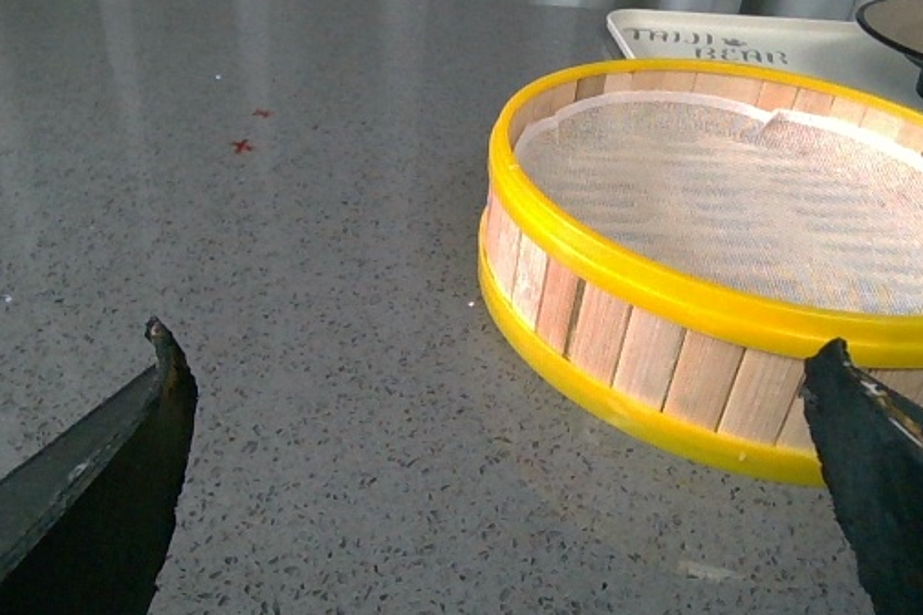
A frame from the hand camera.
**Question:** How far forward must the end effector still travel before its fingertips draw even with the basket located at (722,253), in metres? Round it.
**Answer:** 0.18 metres

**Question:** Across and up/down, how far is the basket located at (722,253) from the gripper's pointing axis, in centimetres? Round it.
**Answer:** 11 centimetres to the right, 9 centimetres down

